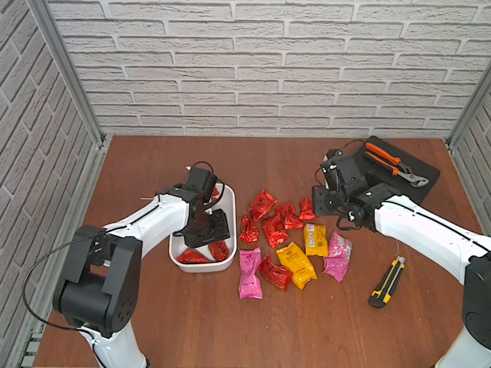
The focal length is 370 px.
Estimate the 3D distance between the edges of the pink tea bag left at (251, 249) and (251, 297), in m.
0.115
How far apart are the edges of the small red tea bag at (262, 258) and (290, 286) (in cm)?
9.2
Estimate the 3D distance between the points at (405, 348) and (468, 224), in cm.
40.9
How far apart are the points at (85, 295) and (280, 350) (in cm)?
49.2
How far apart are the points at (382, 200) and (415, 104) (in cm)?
66.3
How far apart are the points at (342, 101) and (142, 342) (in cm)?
86.2
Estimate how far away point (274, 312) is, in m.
0.878
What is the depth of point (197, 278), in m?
0.928
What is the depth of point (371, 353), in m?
0.821
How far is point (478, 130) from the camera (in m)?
1.145
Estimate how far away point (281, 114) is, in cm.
120.2
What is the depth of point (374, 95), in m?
1.144
